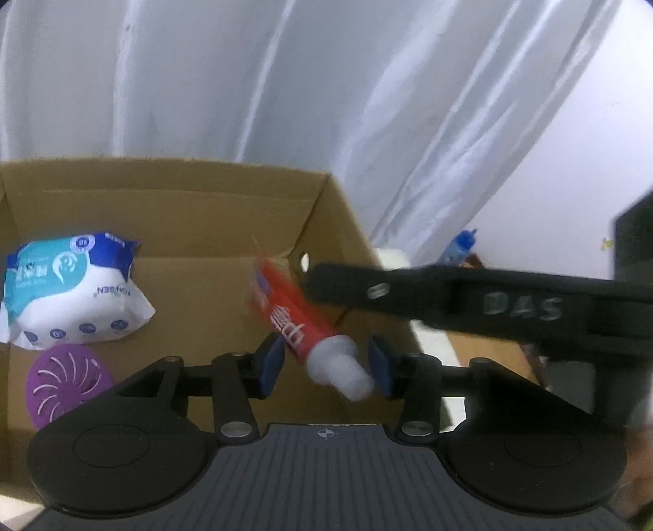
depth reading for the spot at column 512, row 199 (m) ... 1.057
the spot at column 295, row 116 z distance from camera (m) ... 0.360
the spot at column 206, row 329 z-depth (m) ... 0.245
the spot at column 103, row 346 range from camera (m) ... 0.190
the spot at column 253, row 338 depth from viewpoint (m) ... 0.259
